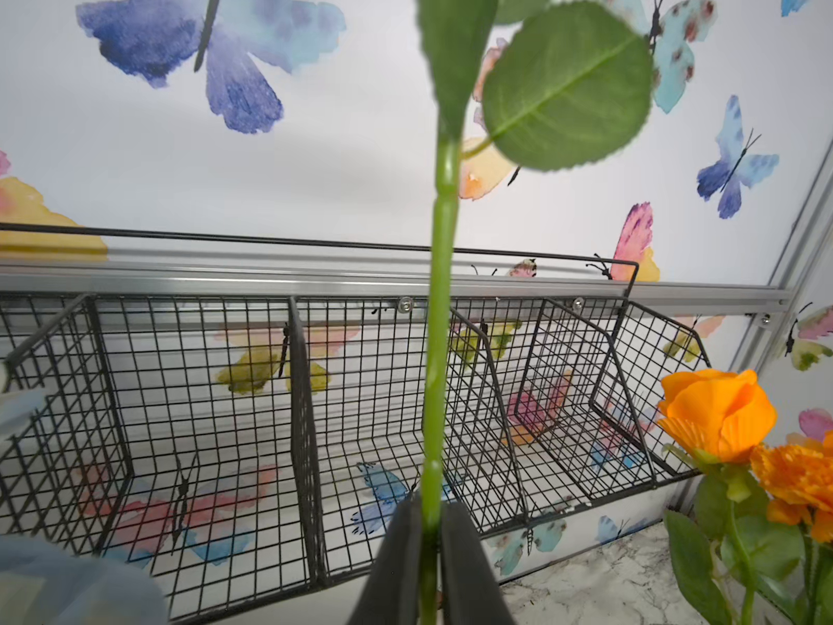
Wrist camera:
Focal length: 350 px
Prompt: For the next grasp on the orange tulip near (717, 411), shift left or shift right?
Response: Right

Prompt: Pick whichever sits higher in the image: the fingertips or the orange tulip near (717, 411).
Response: The orange tulip near (717, 411)

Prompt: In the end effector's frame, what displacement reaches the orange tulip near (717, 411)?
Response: Right 18.2 cm; down 6.0 cm; forward 11.0 cm

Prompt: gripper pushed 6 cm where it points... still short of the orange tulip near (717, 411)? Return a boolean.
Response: True

